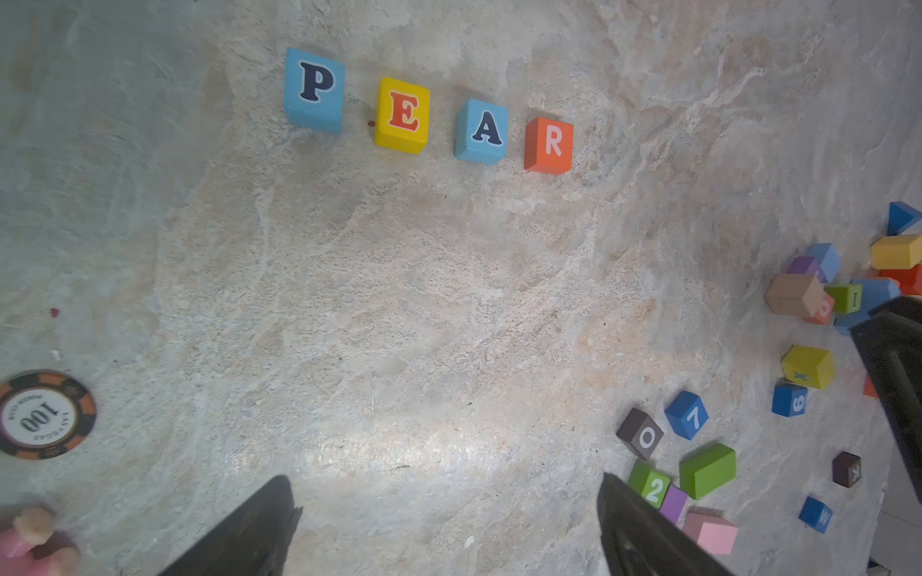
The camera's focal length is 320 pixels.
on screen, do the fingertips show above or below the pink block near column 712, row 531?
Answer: The fingertips appear above the pink block near column 712, row 531 in the image.
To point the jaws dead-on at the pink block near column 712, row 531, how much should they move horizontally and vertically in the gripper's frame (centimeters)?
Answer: To center the pink block near column 712, row 531 on the tool axis, the gripper moves 26.5 centimeters right and 24.7 centimeters down.
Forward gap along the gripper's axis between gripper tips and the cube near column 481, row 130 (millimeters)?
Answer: Approx. 159 millimeters.
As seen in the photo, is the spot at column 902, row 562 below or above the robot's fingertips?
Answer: The spot at column 902, row 562 appears below the robot's fingertips in the photo.
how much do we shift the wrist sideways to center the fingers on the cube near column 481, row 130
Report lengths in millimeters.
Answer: Maybe 21 millimeters right.
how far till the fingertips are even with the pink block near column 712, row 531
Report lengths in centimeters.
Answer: Approximately 12.7 centimeters.
